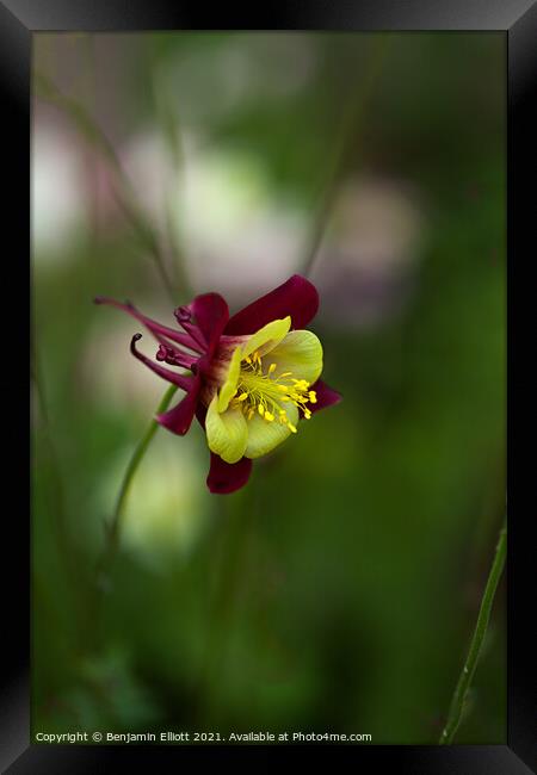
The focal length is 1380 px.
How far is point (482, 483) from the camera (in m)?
0.511
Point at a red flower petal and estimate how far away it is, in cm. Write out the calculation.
Pixel: (278, 307)
Endpoints: (224, 329), (316, 291)
Size in pixels = √((316 − 224)² + (329 − 291)²) = 100 px
Physical size ≈ 2.6 cm
Depth = focal length × physical size / size in pixels = 1380 × 2.6 / 100 = 35.9 cm
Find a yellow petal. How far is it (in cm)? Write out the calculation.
Pixel: (226, 432)
Endpoints: (215, 396), (235, 462)
Size in pixels = √((235 − 215)² + (462 − 396)²) = 69 px
Physical size ≈ 1.8 cm
Depth = focal length × physical size / size in pixels = 1380 × 1.8 / 69 = 36.0 cm
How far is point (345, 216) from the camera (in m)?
0.516
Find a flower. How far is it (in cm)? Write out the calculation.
Pixel: (241, 372)
Endpoints: (220, 491), (255, 301)
Size in pixels = √((255 − 220)² + (491 − 301)²) = 193 px
Physical size ≈ 5.1 cm
Depth = focal length × physical size / size in pixels = 1380 × 5.1 / 193 = 36.5 cm
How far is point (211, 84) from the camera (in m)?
0.506
